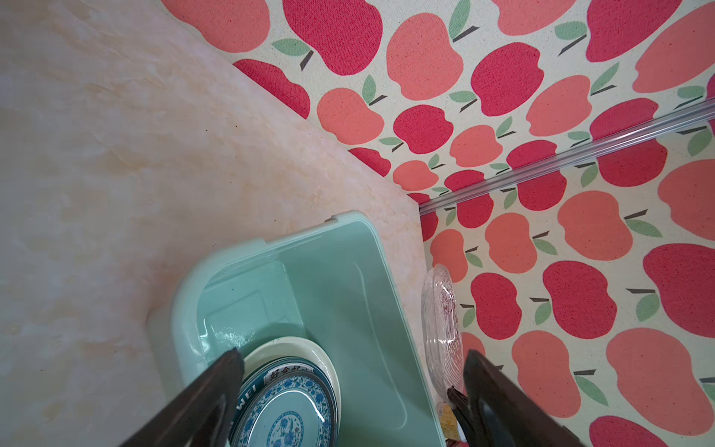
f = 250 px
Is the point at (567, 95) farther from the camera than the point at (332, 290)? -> Yes
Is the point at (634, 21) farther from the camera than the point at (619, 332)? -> No
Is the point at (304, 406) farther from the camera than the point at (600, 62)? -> No
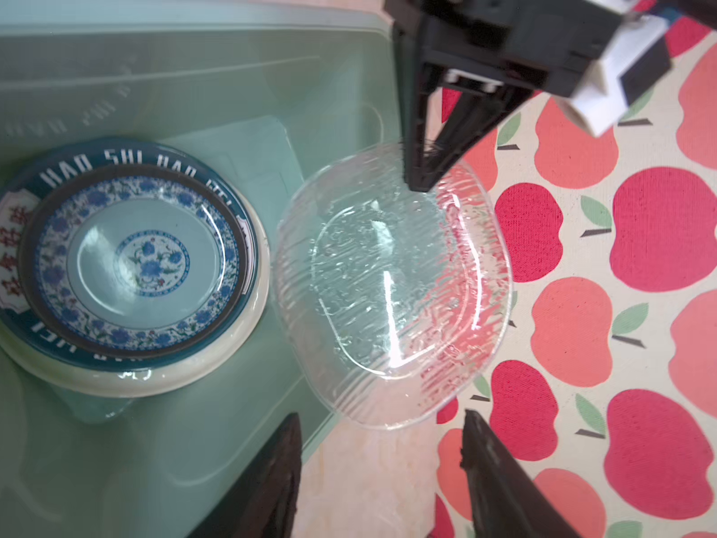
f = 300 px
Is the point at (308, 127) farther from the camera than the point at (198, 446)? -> Yes
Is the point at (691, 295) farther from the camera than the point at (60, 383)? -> Yes
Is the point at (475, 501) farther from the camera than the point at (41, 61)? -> No
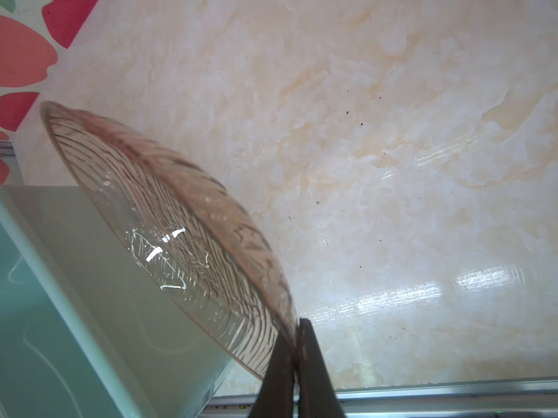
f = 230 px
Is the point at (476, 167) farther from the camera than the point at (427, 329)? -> No
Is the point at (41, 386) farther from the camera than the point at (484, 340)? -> Yes
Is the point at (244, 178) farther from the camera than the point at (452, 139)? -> Yes
